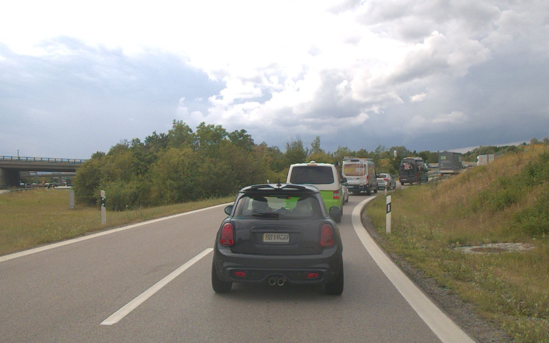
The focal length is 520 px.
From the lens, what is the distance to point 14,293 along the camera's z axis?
268 inches

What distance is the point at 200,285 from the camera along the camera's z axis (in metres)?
7.22

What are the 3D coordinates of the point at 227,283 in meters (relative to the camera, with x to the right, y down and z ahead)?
(-0.59, 1.34, 6.57)

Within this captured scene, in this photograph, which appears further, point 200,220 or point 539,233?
point 200,220

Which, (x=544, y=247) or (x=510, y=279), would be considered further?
(x=544, y=247)

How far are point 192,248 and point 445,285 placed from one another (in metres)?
5.53

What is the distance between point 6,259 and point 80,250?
1628 mm

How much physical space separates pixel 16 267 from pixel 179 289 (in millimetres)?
3408

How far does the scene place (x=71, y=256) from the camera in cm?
994

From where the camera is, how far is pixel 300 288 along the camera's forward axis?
7057 millimetres

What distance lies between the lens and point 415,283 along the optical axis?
7660 millimetres

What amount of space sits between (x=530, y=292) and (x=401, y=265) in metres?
2.65

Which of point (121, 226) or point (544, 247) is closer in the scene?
point (544, 247)

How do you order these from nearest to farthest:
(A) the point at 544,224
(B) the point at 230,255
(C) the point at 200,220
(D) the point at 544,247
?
(B) the point at 230,255
(D) the point at 544,247
(A) the point at 544,224
(C) the point at 200,220

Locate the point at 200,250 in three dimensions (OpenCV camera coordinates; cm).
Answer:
(-156, 159, 1099)

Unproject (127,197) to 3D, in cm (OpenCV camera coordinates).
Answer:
(-986, 163, 3490)

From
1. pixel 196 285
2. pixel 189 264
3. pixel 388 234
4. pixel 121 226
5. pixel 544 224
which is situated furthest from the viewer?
pixel 121 226

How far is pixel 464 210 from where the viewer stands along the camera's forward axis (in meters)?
19.0

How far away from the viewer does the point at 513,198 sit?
17.2 m

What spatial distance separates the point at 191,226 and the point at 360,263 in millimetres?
8043

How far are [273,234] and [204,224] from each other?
34.7 ft

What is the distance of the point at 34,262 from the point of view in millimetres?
9281

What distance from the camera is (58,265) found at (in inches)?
352
